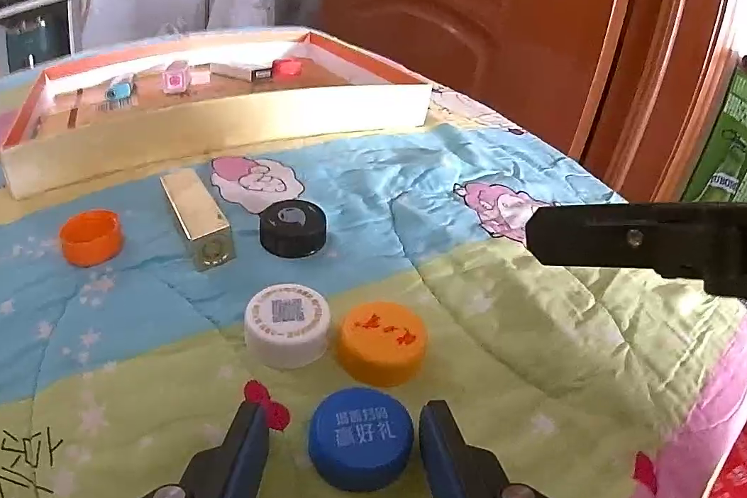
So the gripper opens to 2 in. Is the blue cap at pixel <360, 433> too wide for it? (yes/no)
No
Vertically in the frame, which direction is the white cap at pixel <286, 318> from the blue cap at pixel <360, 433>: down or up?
Up
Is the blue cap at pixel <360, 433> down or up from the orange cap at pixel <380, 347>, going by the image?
Down
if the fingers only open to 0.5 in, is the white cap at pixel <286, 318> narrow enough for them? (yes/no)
No
